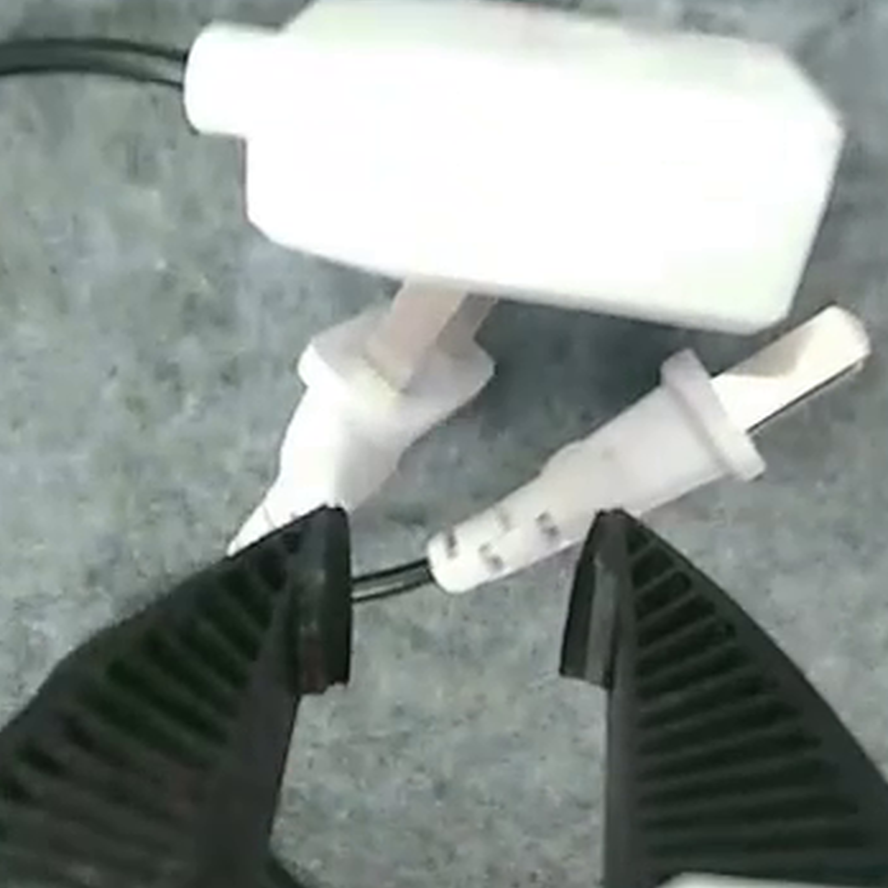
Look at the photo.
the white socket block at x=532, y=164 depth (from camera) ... 10 cm.
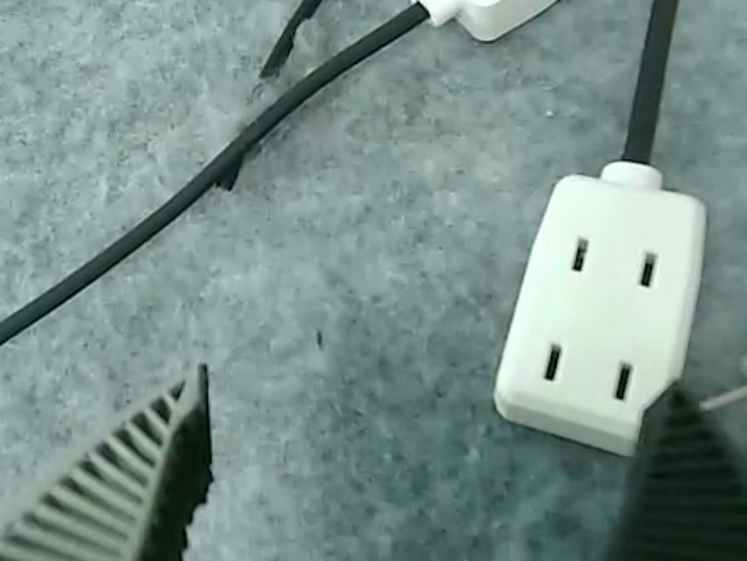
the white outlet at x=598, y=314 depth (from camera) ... 14 cm.
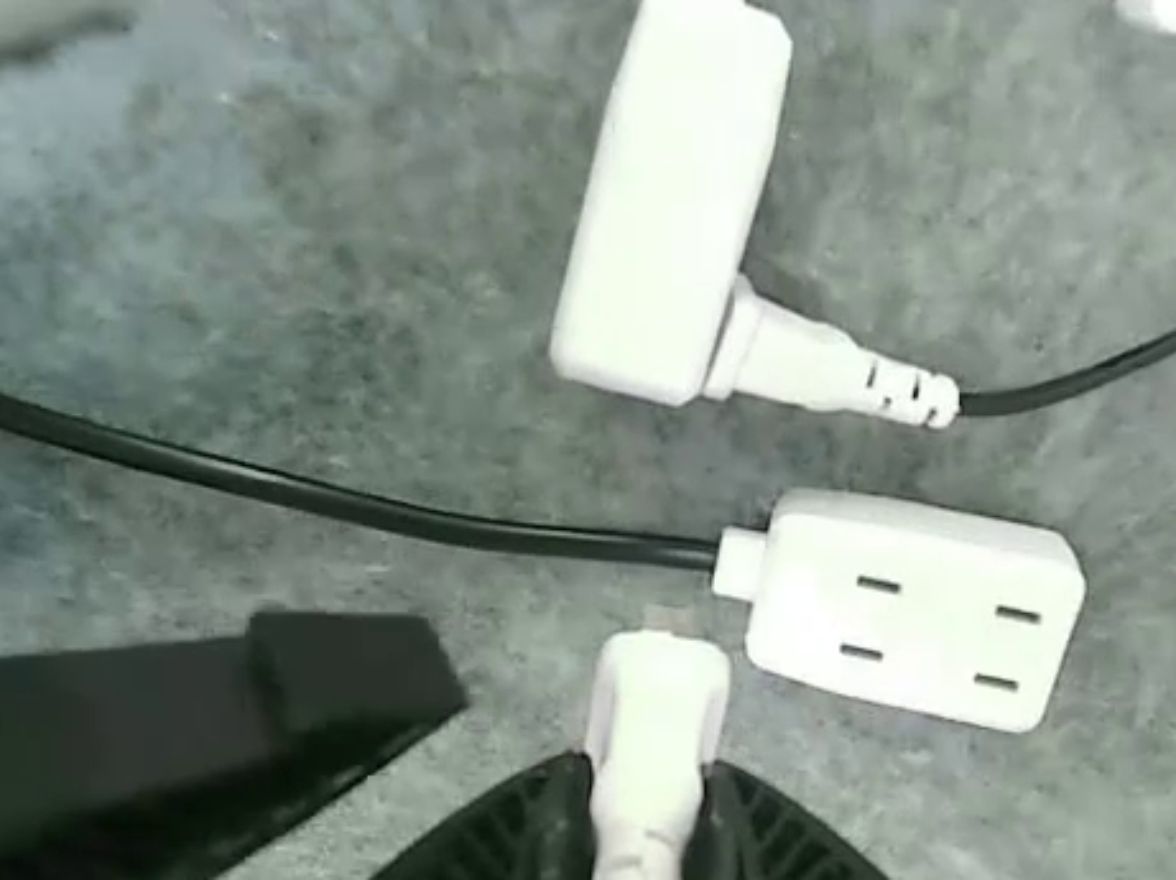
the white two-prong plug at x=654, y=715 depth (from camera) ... 12 cm.
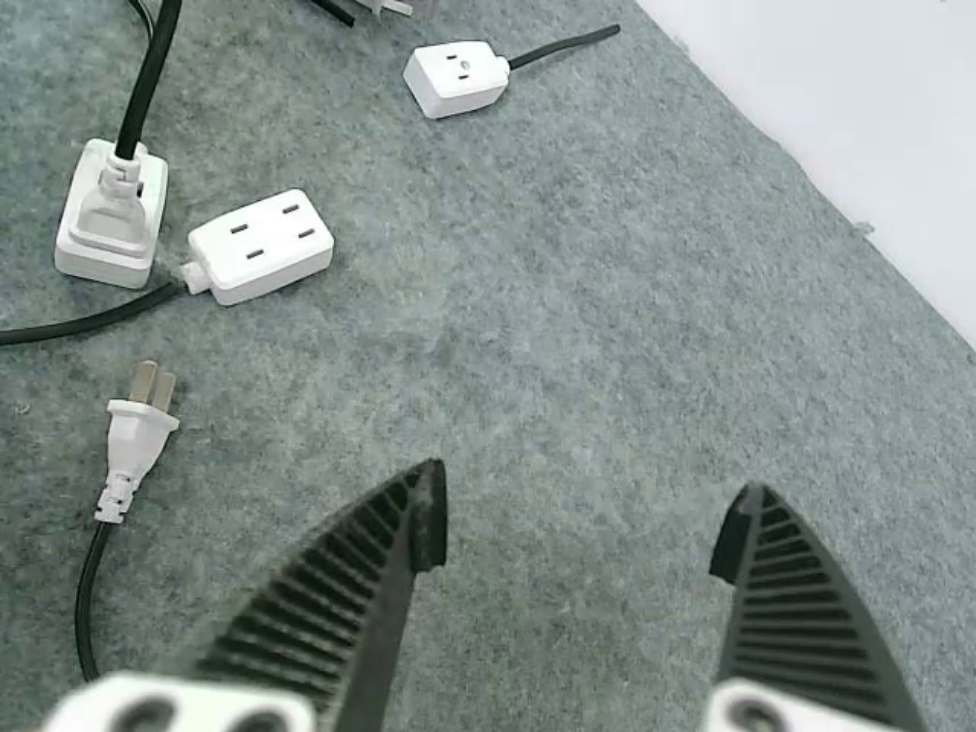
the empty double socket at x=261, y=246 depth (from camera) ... 26 cm.
